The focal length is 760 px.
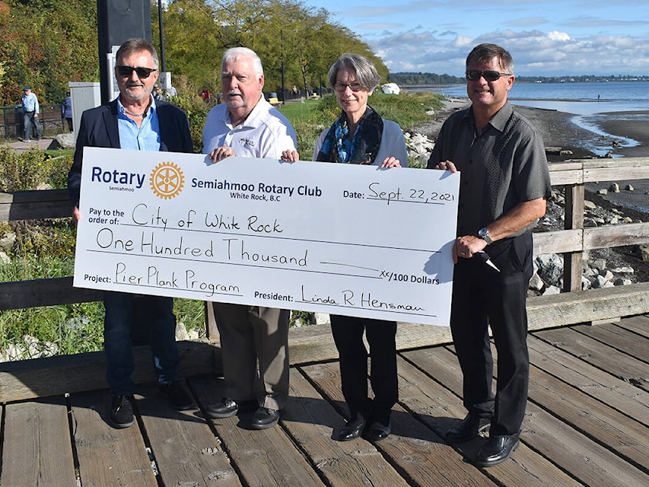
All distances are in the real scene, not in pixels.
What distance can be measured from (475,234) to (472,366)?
27.5 inches

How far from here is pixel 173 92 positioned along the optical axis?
17194 millimetres

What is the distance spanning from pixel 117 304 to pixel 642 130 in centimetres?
4210

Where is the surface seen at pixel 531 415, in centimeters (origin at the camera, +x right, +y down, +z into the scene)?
(109, 90, 402)

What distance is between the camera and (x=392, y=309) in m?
3.55

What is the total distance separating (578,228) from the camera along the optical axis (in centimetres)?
538

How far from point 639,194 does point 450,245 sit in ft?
56.1

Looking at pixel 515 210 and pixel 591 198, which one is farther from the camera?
pixel 591 198

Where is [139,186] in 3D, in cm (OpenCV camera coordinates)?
(-92, -28, 379)

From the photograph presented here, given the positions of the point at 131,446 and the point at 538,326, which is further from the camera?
the point at 538,326

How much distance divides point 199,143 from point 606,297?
9.42m

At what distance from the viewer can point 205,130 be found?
12.4ft

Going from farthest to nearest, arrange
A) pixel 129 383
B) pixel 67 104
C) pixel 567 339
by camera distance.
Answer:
1. pixel 67 104
2. pixel 567 339
3. pixel 129 383

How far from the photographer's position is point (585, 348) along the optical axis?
500cm

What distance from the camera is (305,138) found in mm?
17919

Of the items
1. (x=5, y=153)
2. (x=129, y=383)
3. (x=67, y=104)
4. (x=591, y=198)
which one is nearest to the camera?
(x=129, y=383)

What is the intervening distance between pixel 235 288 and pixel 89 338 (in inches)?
120

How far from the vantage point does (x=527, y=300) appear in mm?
5312

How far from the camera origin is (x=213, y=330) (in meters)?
4.65

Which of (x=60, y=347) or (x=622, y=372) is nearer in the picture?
(x=622, y=372)

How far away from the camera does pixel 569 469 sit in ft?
11.3

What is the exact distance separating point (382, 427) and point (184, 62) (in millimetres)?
32856

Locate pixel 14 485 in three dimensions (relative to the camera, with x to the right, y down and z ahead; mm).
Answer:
(-1369, 1068, 3345)
